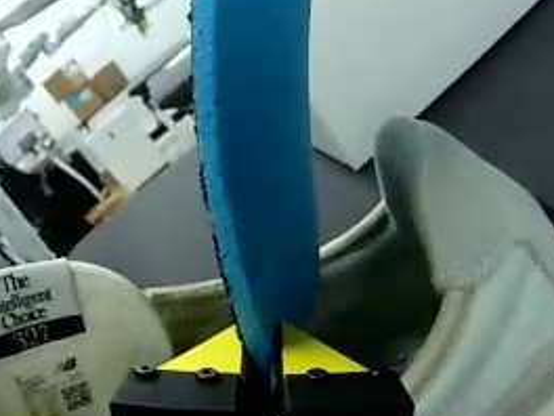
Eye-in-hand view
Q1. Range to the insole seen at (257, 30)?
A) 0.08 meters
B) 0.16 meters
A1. A

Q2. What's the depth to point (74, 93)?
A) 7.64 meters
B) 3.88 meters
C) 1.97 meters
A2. B

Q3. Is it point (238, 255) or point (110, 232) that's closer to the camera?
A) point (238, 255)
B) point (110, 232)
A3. A

